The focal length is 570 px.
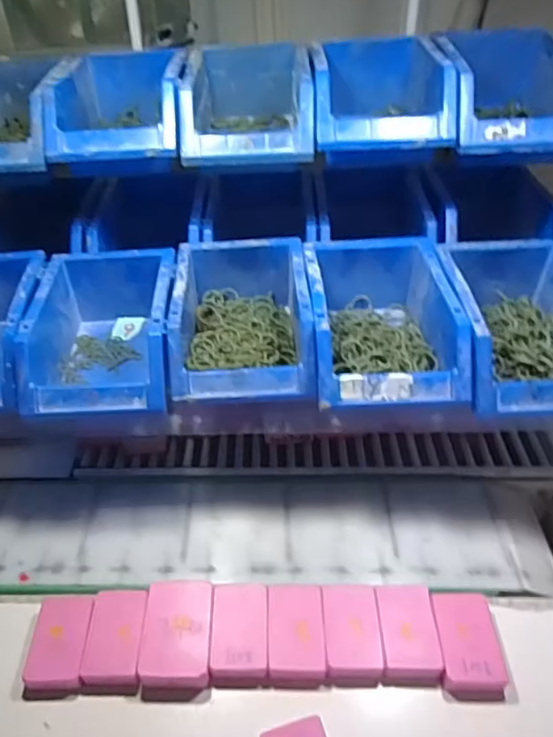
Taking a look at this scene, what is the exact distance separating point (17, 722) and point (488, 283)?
548 millimetres

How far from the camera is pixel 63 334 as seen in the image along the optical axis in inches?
21.13

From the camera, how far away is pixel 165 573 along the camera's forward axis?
1.573 ft

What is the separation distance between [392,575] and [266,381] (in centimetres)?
19.9

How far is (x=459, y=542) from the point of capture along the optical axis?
0.503m

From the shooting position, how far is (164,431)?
48.9 centimetres

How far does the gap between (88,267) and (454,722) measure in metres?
0.499

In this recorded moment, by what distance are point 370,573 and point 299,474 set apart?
13.0cm

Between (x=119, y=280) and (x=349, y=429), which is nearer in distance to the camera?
(x=349, y=429)

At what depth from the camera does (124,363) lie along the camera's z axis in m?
0.542

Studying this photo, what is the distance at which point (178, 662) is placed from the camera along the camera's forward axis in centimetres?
41.4

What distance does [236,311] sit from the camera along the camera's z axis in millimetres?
572

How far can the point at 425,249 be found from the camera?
54.5 centimetres

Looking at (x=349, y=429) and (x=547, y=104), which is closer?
(x=349, y=429)

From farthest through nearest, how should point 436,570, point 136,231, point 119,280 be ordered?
point 136,231 > point 119,280 > point 436,570

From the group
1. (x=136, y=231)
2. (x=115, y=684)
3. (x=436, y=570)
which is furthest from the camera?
(x=136, y=231)

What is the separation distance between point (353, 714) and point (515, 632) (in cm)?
14.6

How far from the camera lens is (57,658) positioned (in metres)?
0.418

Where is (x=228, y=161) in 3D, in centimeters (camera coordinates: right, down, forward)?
(-4.5, -19.2, 53.3)

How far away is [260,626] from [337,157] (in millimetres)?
421

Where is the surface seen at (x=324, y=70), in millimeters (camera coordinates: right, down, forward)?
(42, -271, 534)

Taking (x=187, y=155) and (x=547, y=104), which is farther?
(x=547, y=104)

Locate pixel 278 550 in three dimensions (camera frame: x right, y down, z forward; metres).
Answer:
(0.001, 0.163, 0.501)
